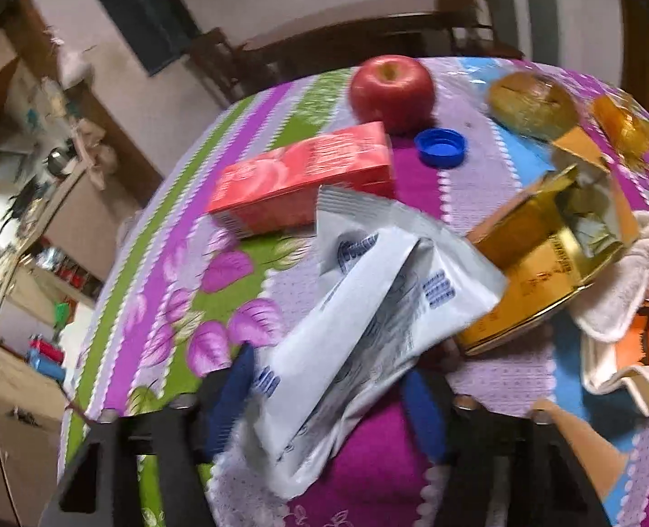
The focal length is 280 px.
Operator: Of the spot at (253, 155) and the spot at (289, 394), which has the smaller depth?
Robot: The spot at (289, 394).
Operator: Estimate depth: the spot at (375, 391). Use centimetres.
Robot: 10.3 centimeters.
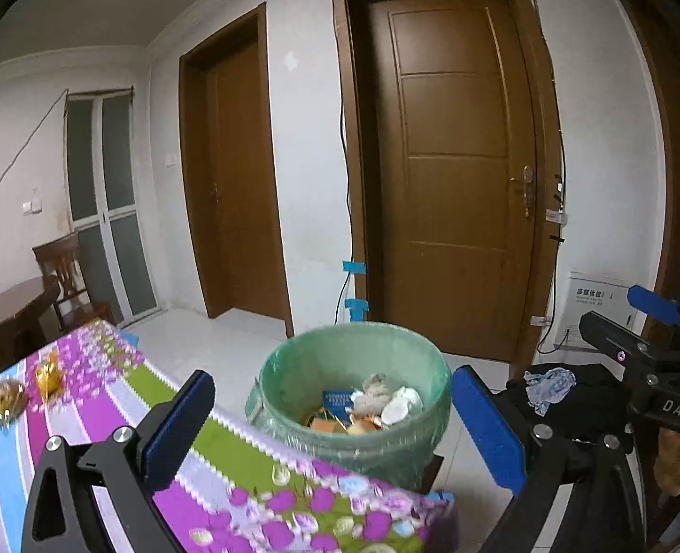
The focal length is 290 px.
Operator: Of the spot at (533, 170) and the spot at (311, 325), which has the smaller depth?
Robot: The spot at (533, 170).
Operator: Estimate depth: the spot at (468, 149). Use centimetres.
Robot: 117.7 centimeters.
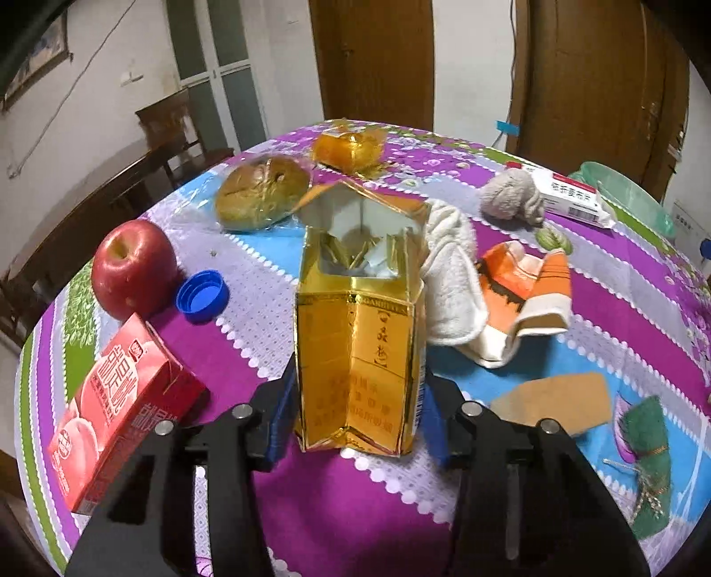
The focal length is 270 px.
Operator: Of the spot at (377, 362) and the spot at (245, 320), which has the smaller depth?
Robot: The spot at (377, 362).
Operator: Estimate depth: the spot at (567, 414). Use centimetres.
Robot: 7.7 centimeters.
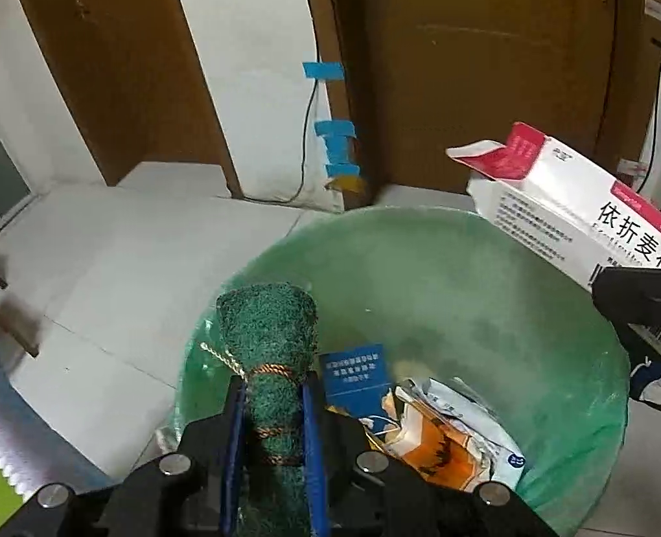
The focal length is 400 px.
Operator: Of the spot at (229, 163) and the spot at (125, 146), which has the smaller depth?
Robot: The spot at (229, 163).
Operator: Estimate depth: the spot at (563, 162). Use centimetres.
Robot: 15.3 centimeters.
